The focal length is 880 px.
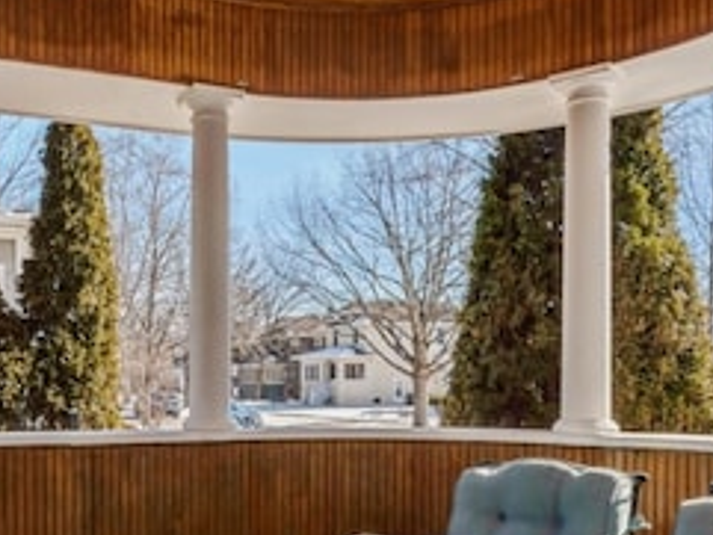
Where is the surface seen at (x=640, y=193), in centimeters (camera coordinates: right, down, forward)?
(158, -38, 565)

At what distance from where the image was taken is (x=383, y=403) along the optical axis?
8.17 meters

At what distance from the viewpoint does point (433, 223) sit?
28.0 ft

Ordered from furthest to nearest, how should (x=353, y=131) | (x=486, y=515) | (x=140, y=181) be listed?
(x=140, y=181), (x=353, y=131), (x=486, y=515)

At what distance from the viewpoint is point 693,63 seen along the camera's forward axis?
15.8 ft

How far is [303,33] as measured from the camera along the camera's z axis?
16.8 feet

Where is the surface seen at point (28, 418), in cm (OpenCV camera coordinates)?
(-209, 95, 527)

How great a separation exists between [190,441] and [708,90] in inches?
127

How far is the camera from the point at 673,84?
201 inches

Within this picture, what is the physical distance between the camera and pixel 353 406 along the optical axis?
26.7ft

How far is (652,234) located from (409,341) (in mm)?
3149

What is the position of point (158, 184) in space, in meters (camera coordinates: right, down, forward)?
(-1.91, -0.77, 8.40)

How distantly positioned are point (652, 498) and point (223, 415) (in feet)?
7.05

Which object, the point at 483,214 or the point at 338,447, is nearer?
the point at 338,447

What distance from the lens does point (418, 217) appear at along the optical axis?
8568mm

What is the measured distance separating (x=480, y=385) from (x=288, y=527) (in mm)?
1758

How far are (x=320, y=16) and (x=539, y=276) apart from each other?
209 centimetres

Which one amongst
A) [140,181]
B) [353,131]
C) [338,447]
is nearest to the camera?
[338,447]

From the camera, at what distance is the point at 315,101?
5.16 meters

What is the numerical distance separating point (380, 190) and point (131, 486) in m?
4.80

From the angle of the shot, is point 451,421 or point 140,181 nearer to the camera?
point 451,421

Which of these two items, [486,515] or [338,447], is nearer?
[486,515]

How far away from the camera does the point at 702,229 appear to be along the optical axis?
631cm
